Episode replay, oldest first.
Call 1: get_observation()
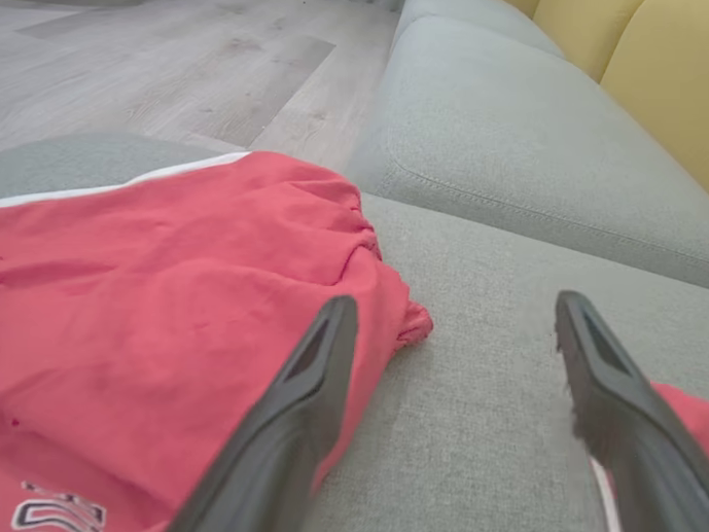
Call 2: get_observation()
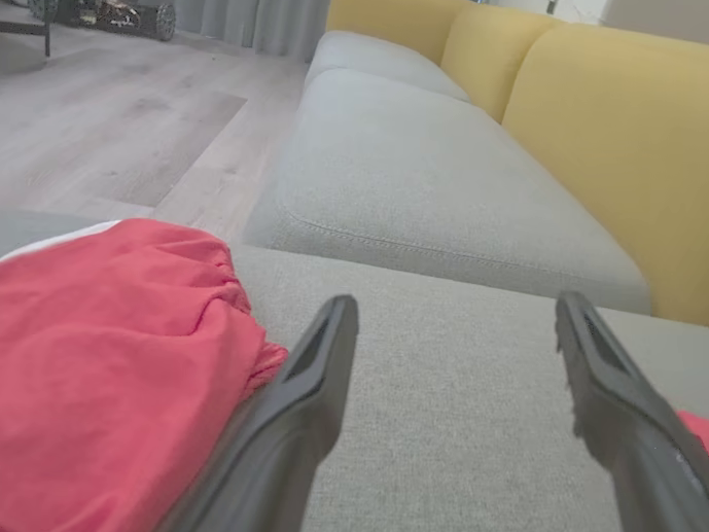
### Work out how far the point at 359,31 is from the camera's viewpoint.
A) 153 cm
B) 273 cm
B

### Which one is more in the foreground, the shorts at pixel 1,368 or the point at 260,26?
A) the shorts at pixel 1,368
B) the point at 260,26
A

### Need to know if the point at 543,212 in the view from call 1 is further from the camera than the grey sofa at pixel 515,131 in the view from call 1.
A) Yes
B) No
B

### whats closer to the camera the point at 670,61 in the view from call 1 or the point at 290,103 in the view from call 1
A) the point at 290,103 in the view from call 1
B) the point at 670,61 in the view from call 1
B

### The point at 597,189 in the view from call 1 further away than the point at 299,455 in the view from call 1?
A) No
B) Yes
B

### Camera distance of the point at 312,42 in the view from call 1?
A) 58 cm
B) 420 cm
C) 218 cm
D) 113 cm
C

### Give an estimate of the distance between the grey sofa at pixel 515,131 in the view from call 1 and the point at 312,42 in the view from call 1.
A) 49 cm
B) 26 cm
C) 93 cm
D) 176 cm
D

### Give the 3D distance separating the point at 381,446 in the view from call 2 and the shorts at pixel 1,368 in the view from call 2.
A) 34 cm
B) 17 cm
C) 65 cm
B

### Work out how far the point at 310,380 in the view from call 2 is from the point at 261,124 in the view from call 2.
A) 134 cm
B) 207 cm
B

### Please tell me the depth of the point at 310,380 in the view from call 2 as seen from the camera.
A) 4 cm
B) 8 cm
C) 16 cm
B

